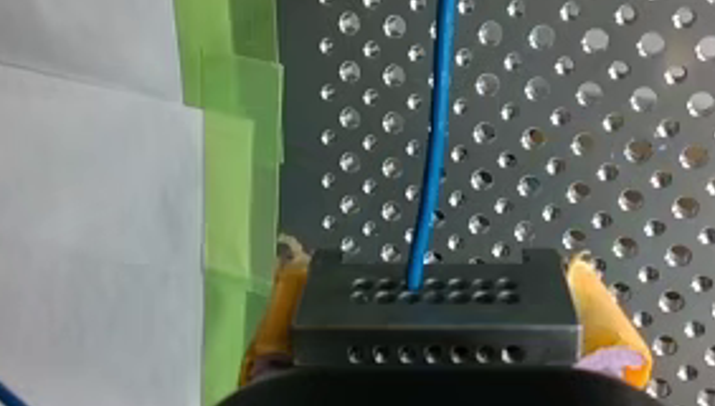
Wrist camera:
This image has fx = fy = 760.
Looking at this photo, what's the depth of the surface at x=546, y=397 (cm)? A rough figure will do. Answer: 8 cm
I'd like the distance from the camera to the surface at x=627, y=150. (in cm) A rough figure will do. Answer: 29 cm
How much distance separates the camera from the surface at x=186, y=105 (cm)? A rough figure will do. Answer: 36 cm
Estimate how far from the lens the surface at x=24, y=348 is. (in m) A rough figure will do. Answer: 0.48 m
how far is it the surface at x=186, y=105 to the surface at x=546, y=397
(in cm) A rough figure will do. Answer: 31 cm
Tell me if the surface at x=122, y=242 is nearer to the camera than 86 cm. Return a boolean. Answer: true
